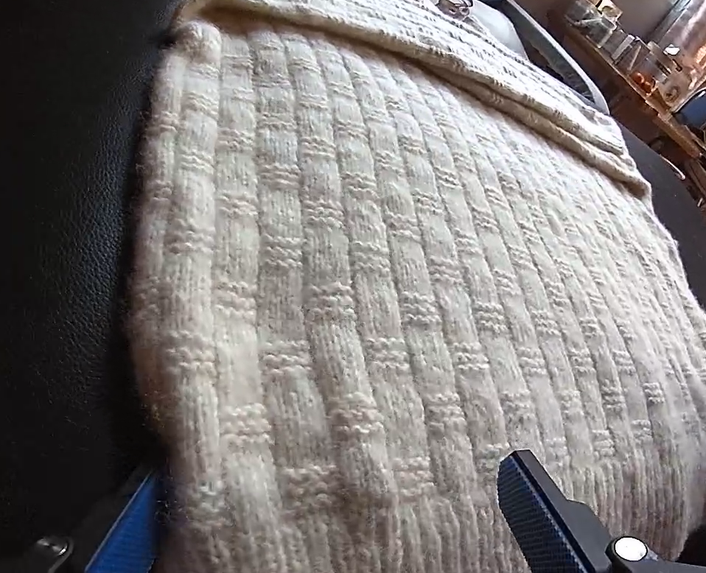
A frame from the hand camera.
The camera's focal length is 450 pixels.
In this image, the depth of the cream knit sweater at column 402, row 266 is roughly 16.3 cm.
From the lens, pixel column 474, row 166 is about 22.9 cm away.
The picture puts the cluttered desk at column 673, row 89 at a depth of 128.2 cm.
The depth of pixel column 100, row 572 is 5.9 cm.
In camera coordinates, pixel column 621, row 317 has a depth of 22.0 cm.
Pixel column 97, row 76 is at a depth of 17.2 cm.
